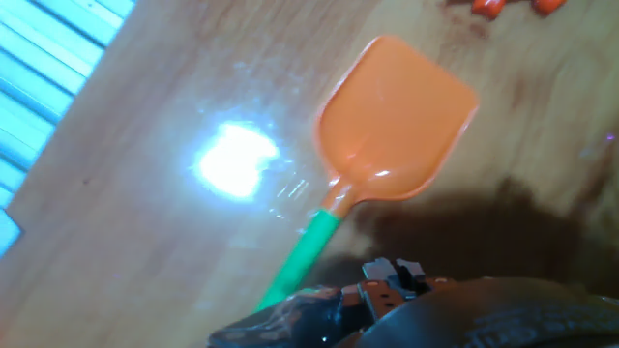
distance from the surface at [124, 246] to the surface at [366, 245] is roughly 194 mm
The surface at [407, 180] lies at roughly 349 mm from the camera.
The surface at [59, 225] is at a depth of 349 mm.
